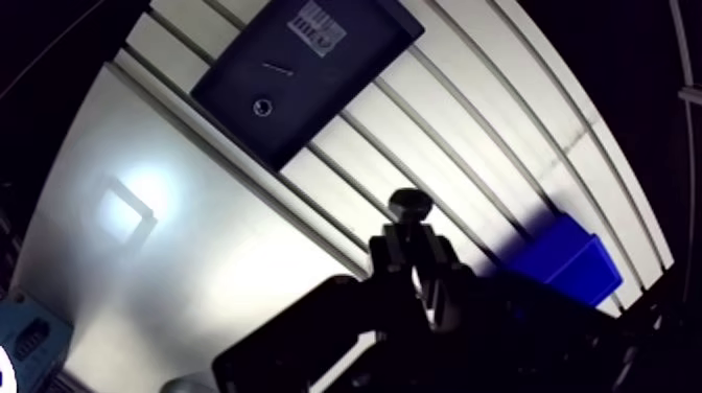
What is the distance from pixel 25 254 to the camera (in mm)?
483

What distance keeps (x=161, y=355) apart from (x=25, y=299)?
0.260 m

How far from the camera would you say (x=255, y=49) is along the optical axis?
382 millimetres

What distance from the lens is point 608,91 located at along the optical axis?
1.266 metres

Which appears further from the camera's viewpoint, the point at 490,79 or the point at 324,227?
the point at 324,227

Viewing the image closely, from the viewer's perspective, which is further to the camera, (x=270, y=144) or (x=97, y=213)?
(x=97, y=213)

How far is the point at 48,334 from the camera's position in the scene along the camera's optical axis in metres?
0.493

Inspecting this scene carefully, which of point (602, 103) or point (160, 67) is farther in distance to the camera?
point (602, 103)

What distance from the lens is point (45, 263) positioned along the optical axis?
1.602 ft

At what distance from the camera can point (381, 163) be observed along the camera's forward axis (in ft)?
1.430

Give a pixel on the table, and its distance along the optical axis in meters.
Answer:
(472, 125), 0.415 meters

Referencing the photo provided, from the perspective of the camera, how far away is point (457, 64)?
1.277 feet

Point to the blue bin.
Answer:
(565, 267)

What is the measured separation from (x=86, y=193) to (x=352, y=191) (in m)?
0.339

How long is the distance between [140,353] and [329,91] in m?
0.490

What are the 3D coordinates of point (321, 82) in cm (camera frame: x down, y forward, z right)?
(-12.0, 39.5, -1.5)

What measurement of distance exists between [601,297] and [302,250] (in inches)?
15.23

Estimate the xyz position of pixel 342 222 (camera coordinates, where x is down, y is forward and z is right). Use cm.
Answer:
(2.5, 46.3, 0.7)

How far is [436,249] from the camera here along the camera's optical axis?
15.2 centimetres
